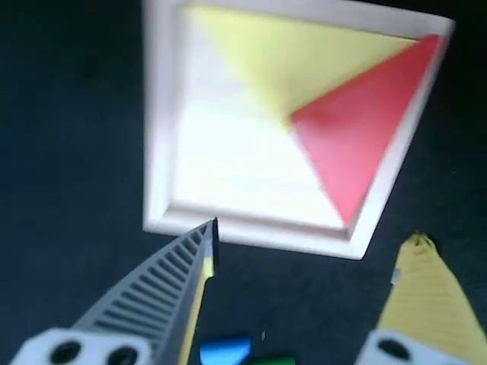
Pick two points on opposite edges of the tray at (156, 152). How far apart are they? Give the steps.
Physical size: about 12.7 cm
Edges: (145, 101), (412, 138)
Size in the image = sqrt((412 - 145)^2 + (138 - 101)^2) = 270 px
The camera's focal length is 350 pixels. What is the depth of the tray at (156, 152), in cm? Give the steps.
Distance = focal length * physical size / size in the image = 350 * 12.7 / 270 = 16.5 cm
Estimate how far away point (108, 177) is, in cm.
18.4
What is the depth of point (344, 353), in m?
0.24
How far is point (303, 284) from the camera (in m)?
0.21
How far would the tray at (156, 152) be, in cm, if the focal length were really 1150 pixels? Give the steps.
Distance = focal length * physical size / size in the image = 1150 * 12.7 / 270 = 54.1 cm
